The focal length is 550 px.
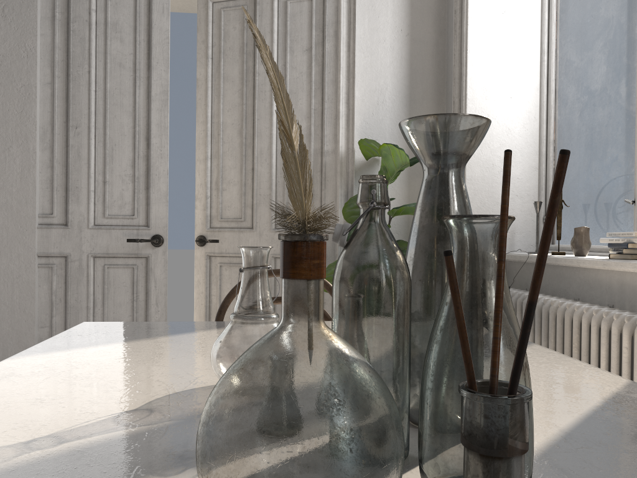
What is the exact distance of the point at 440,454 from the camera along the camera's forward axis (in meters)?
0.46

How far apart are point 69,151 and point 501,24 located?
2739 mm

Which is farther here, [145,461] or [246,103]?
[246,103]

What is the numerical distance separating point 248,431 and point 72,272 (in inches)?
134

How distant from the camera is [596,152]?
9.32 feet

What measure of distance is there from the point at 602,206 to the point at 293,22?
7.37ft

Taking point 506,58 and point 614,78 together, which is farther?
point 506,58

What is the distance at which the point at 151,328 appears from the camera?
139cm

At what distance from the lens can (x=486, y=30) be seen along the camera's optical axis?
3293 mm

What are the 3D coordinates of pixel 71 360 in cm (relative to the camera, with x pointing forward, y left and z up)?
(103, 46, -22)

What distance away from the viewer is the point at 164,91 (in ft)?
11.4

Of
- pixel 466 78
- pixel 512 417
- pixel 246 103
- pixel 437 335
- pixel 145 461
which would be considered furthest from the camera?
pixel 246 103

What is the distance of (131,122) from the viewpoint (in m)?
3.48

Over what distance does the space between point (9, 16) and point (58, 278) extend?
162cm

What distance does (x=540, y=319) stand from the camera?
2590 mm

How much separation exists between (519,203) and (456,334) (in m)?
3.08

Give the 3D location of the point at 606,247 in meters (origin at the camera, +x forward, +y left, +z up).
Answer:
(2.72, -1.42, -0.02)

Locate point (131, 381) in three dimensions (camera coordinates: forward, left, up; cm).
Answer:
(89, 30, -22)

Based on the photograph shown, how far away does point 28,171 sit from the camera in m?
3.38

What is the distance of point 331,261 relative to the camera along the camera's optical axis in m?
3.60

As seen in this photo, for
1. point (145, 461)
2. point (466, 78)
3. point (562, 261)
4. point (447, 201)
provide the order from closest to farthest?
point (145, 461), point (447, 201), point (562, 261), point (466, 78)

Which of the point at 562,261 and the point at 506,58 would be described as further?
the point at 506,58

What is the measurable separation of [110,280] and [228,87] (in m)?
1.53
